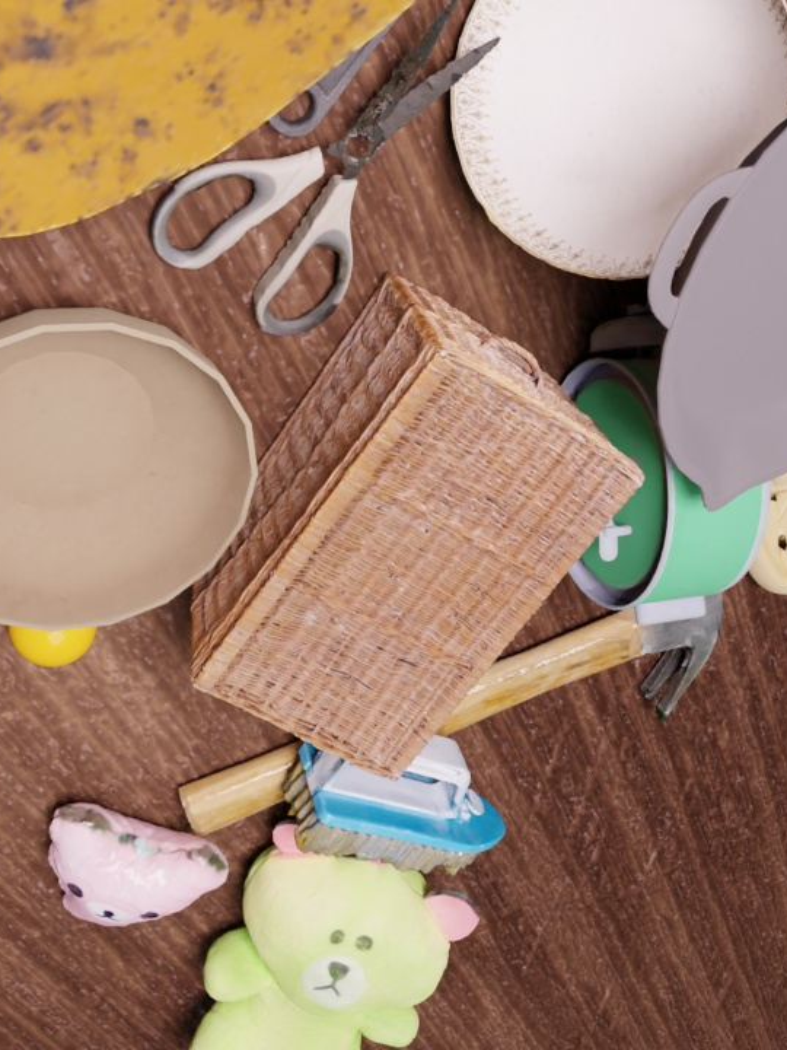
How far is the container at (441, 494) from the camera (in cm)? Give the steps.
Edges: (522, 346), (268, 723)
True size ≈ 20.8 cm
Size in pixels = √((522 − 268)² + (723 − 346)²) = 455 px
Focal length ≈ 1340 px
Distance = focal length × true size ÷ size in pixels = 1340 × 20.8 ÷ 455 = 61.3 cm
